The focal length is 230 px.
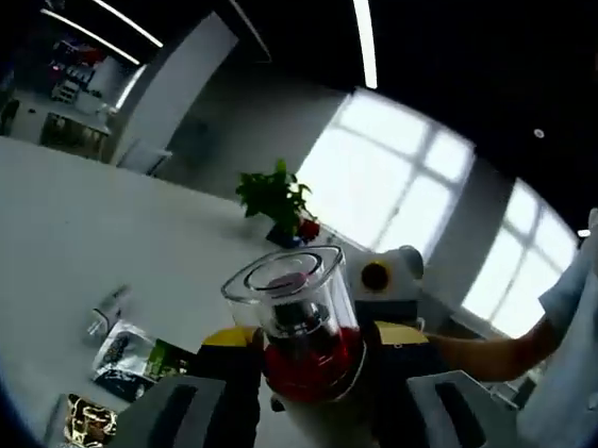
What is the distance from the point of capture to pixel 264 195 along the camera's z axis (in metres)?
0.976

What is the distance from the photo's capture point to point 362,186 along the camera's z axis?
7.637ft

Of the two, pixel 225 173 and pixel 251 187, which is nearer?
pixel 251 187

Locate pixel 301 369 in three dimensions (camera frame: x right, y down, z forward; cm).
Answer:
(0.0, 5.6, 7.4)

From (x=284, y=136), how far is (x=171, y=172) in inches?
65.26

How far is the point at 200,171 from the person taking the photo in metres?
2.638

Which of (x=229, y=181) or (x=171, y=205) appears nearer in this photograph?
(x=171, y=205)

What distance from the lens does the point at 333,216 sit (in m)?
2.388

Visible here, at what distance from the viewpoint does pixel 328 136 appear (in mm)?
2432

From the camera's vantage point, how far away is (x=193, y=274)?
0.458 meters

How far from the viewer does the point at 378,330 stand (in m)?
0.090

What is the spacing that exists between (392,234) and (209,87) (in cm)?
319.8

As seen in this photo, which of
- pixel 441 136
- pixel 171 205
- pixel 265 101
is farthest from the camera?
pixel 265 101

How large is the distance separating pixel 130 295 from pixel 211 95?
3262 millimetres

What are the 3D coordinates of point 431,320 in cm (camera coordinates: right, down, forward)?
(90.0, 66.0, 124.3)

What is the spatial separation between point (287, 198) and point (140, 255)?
708mm

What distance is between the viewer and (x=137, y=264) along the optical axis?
35.5 cm

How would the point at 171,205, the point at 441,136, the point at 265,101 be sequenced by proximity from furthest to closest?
the point at 265,101
the point at 441,136
the point at 171,205

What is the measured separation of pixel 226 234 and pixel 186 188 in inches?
20.98

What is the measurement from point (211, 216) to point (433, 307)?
1464 millimetres

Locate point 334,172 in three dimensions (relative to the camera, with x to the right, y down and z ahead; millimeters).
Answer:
(387, -559, 2400)

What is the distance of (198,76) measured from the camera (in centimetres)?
201.2

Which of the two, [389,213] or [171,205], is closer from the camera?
[171,205]
